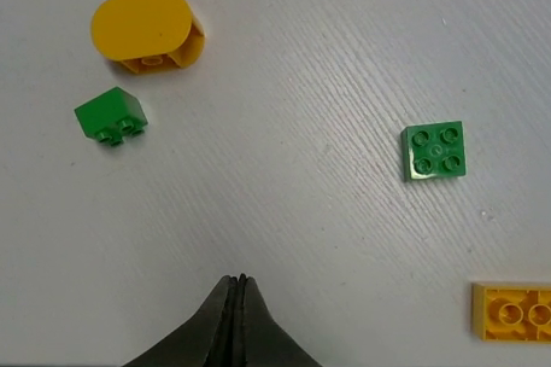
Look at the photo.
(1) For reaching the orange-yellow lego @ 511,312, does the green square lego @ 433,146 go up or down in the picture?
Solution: Down.
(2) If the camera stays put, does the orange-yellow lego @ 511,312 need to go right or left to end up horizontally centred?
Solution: Left.
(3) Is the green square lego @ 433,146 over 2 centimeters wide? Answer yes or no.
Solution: Yes.
